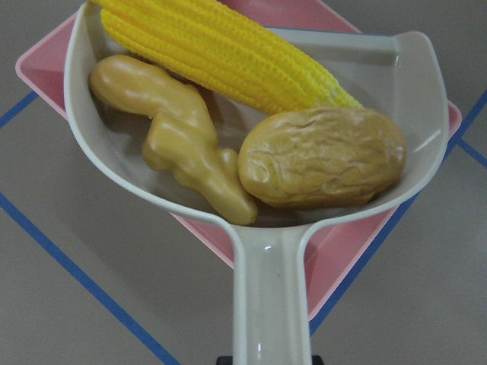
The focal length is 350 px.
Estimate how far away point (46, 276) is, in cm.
35.5
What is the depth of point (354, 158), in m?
0.17
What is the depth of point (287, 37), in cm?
23.9
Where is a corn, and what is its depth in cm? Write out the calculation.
Position in the image: (200, 39)
Edge pixels: (209, 89), (244, 16)
Span in the image = √((244 - 209)² + (89 - 16)²) = 81 px
Physical span ≈ 4.3 cm
Depth = focal length × physical span / span in the image = 350 × 4.3 / 81 = 18.6 cm
